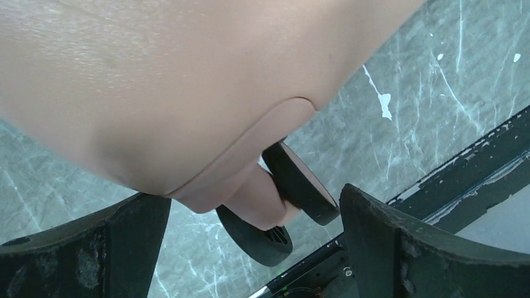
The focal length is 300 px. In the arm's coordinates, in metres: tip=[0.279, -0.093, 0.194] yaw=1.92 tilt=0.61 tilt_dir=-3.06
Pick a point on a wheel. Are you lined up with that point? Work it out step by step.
Wheel: at (268, 244)
Where the gripper would land if lowered straight down: (254, 187)
Offset right in the image ≈ 0.007 m
Offset up in the image ≈ -0.036 m
Image right, in the arm's axes = (cos(yaw), sin(yaw)) = (cos(1.92), sin(1.92)) = (-0.342, 0.940)
Image up, in the arm's axes = (-sin(yaw), cos(yaw)) = (-0.940, -0.342)
Move = offset right * image right + offset up * image up = 0.007 * (-0.342, 0.940) + (-0.036) * (-0.940, -0.342) = (0.031, 0.019) m
New position = tip + move = (0.279, -0.093) + (0.031, 0.019) = (0.310, -0.074) m
Distance to move = sqrt(0.031^2 + 0.019^2) = 0.036 m
Lined up (within 0.02 m)? 0.036 >= 0.02, so no
